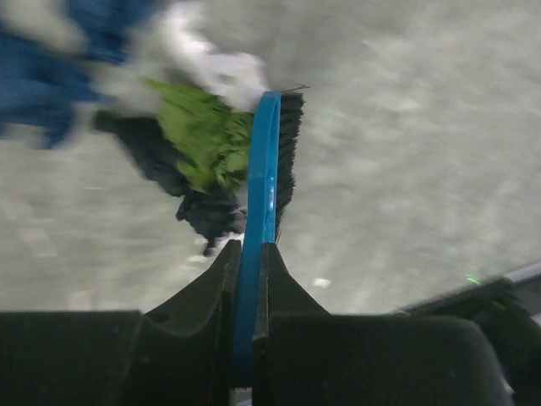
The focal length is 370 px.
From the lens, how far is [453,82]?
0.234m

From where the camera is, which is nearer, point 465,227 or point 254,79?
point 254,79

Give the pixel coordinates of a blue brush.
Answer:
[267, 161]

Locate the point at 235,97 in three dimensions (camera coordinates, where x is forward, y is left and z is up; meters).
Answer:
(0.193, 0.019, 0.056)

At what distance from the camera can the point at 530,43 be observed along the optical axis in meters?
0.234

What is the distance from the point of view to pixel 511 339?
344 millimetres

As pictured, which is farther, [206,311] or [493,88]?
[493,88]

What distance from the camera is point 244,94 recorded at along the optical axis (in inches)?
7.70

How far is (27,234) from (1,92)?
89mm

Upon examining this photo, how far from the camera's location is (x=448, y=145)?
0.261 metres

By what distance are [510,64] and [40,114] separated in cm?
27.8

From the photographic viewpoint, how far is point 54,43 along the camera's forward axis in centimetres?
16.4

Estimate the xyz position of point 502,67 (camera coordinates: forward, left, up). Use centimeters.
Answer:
(23.8, -15.1, 8.9)

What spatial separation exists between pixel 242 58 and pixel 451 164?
0.578 feet

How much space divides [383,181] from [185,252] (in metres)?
0.147

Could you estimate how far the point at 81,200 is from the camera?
8.17 inches

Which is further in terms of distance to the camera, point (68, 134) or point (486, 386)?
point (68, 134)

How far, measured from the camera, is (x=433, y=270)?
336 mm
